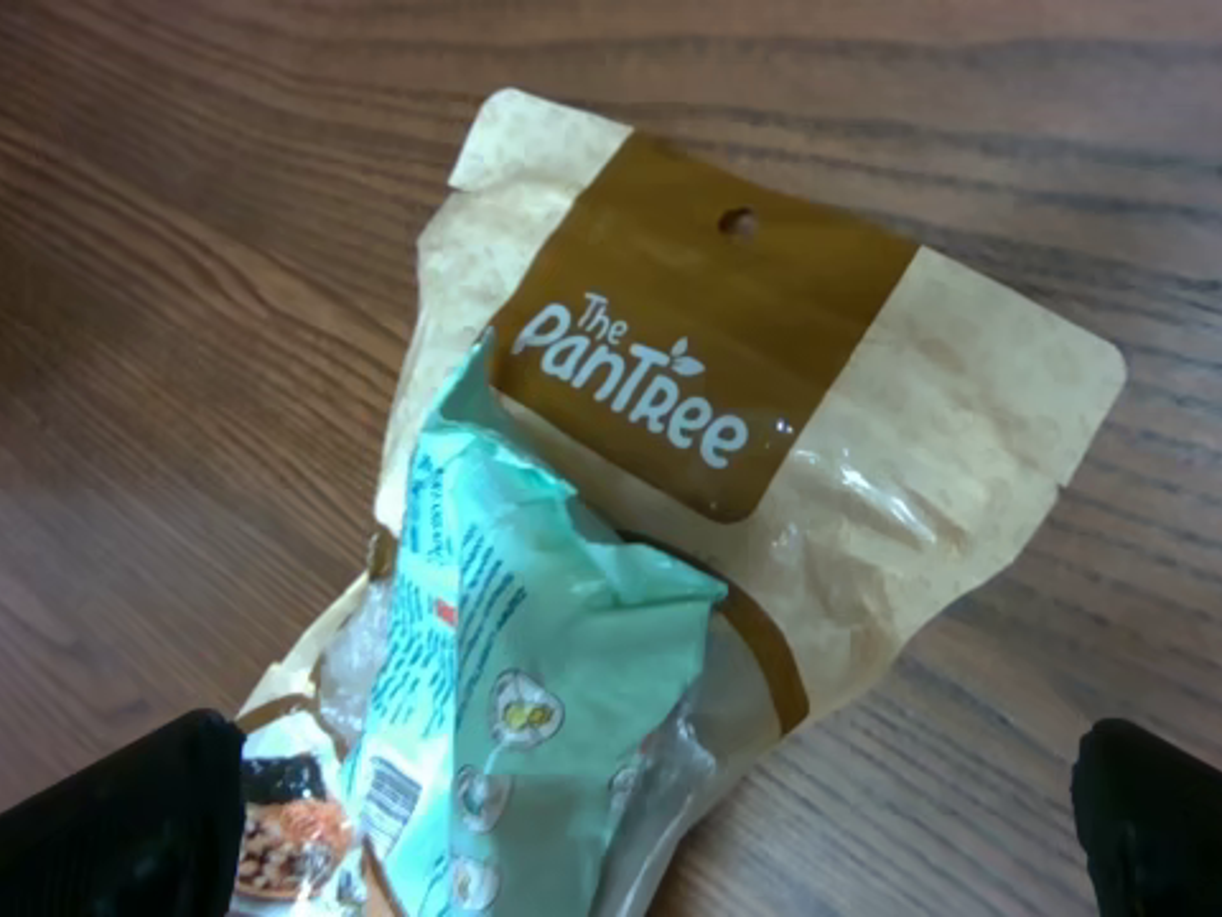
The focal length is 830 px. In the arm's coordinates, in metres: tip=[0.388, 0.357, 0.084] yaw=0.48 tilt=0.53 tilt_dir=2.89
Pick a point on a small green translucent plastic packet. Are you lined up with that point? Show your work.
Small green translucent plastic packet: at (548, 622)
Where the gripper would land: (809, 626)
Offset right in the image ≈ -0.026 m
Offset up in the image ≈ 0.010 m
Image right, in the arm's axes = (cos(yaw), sin(yaw)) = (cos(0.48), sin(0.48)) = (0.887, 0.462)
Image up, in the arm's axes = (-sin(yaw), cos(yaw)) = (-0.462, 0.887)
Move = offset right × image right + offset up × image up = -0.026 × (0.887, 0.462) + 0.010 × (-0.462, 0.887) = (-0.028, -0.003) m
New position = tip + move = (0.388, 0.357) + (-0.028, -0.003) = (0.360, 0.354) m
Distance to move = √((-0.028)² + (-0.003)²) = 0.028 m
Lined up (within 0.02 m)? 0.028 ≥ 0.02, so no
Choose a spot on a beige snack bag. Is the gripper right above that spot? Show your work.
Beige snack bag: at (815, 408)
Where the gripper would land: (809, 626)
Offset right in the image ≈ -0.001 m
Offset up in the image ≈ 0.039 m
Image right, in the arm's axes = (cos(yaw), sin(yaw)) = (cos(0.48), sin(0.48)) = (0.887, 0.462)
Image up, in the arm's axes = (-sin(yaw), cos(yaw)) = (-0.462, 0.887)
Move = offset right × image right + offset up × image up = -0.001 × (0.887, 0.462) + 0.039 × (-0.462, 0.887) = (-0.019, 0.034) m
New position = tip + move = (0.388, 0.357) + (-0.019, 0.034) = (0.369, 0.391) m
Distance to move = √((-0.019)² + 0.034²) = 0.039 m
Lined up (within 0.02 m)? 0.039 ≥ 0.02, so no
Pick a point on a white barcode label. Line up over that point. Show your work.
White barcode label: at (395, 790)
Where the gripper would land: (809, 626)
Offset right in the image ≈ -0.083 m
Offset up in the image ≈ -0.041 m
Image right, in the arm's axes = (cos(yaw), sin(yaw)) = (cos(0.48), sin(0.48)) = (0.887, 0.462)
Image up, in the arm's axes = (-sin(yaw), cos(yaw)) = (-0.462, 0.887)
Move = offset right × image right + offset up × image up = -0.083 × (0.887, 0.462) + (-0.041) × (-0.462, 0.887) = (-0.055, -0.075) m
New position = tip + move = (0.388, 0.357) + (-0.055, -0.075) = (0.333, 0.282) m
Distance to move = √((-0.055)² + (-0.075)²) = 0.093 m
Already lined up (within 0.02 m)? 0.093 ≥ 0.02, so no
